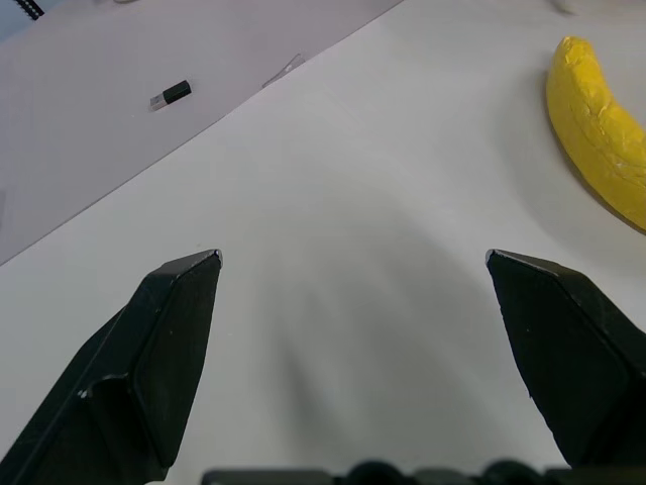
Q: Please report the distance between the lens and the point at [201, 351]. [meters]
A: Roughly 0.086 meters.
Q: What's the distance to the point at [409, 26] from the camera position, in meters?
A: Roughly 0.291 meters.
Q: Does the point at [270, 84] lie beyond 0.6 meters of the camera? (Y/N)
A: N.
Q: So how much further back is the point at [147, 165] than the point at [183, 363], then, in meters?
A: Roughly 0.229 meters.
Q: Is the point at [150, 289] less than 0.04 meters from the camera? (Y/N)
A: N.
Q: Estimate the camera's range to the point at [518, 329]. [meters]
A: Roughly 0.088 meters.
